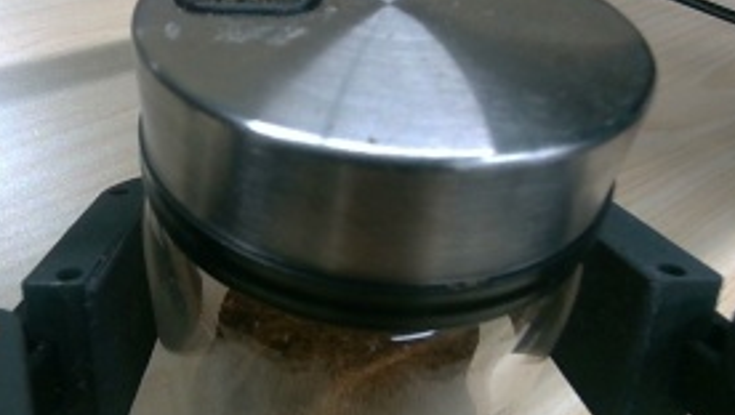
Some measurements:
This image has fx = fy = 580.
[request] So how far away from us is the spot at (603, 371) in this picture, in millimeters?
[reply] The depth is 86 millimeters.
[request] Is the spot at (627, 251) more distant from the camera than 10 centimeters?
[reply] No.
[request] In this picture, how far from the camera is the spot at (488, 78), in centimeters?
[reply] The spot at (488, 78) sits about 6.3 centimeters away.
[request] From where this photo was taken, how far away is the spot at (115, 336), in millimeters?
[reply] Maybe 74 millimeters.
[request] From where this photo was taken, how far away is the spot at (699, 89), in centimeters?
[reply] I'd say 32.5 centimeters.
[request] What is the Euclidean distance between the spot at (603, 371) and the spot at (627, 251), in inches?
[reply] Straight line: 0.7 inches.
